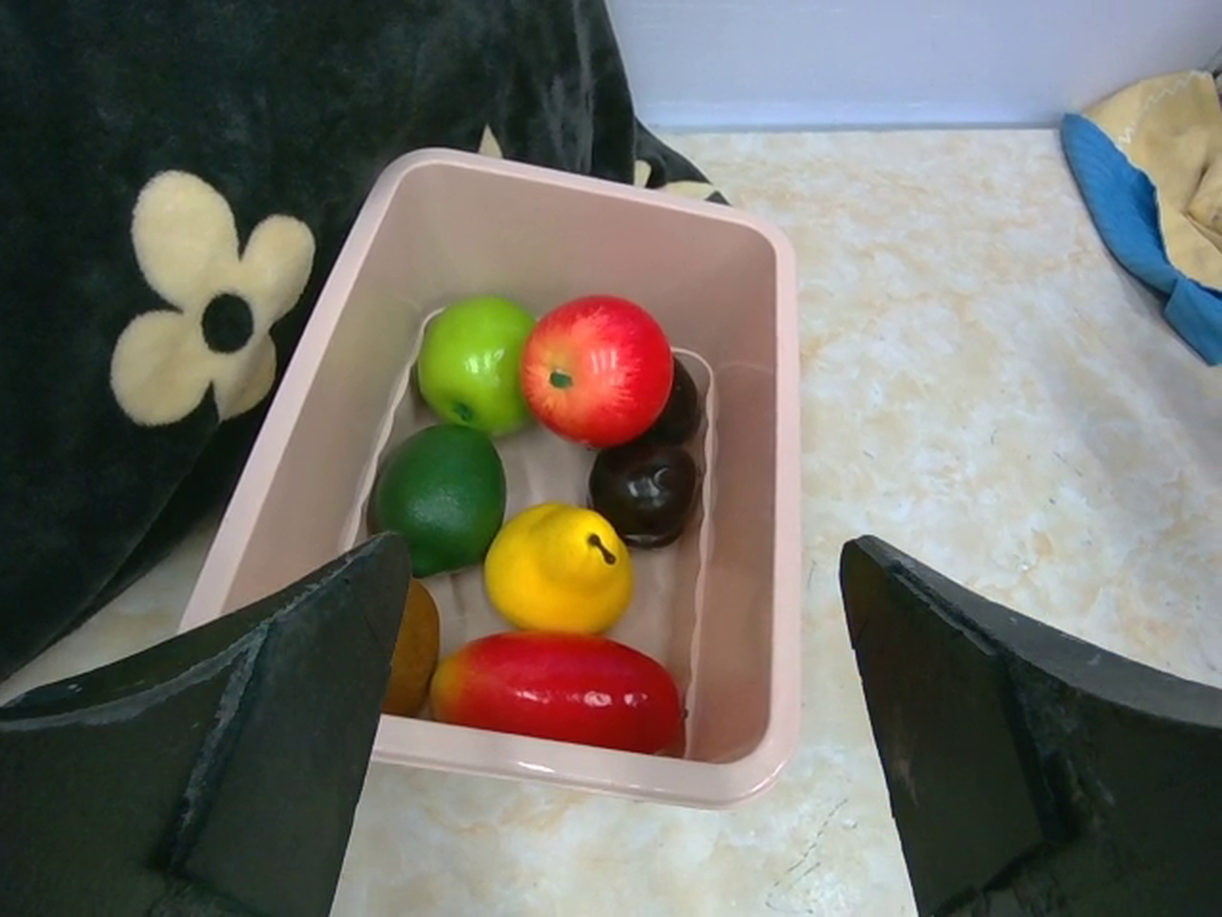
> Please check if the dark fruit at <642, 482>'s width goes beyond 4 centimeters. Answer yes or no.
yes
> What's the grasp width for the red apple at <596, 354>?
7.7 centimeters
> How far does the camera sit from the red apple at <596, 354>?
36.2 centimeters
